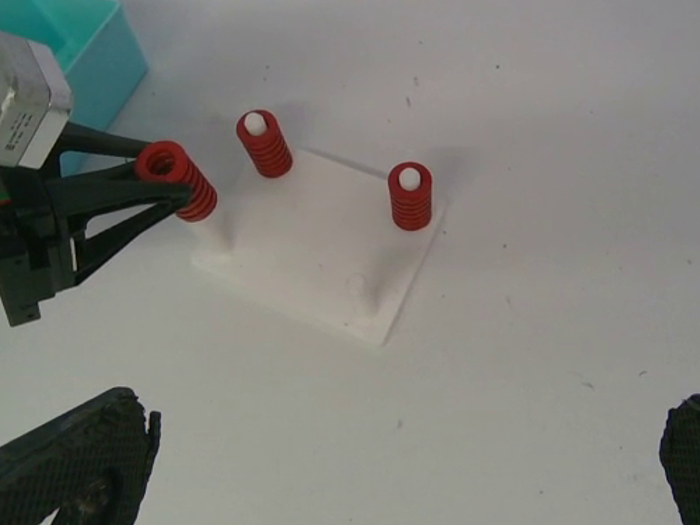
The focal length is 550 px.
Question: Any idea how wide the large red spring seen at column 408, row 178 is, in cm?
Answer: 2.7 cm

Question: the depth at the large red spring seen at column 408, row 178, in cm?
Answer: 36.9 cm

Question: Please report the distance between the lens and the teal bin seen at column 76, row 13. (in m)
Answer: 0.476 m

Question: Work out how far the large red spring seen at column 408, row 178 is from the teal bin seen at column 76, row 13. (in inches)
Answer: 13.6 in

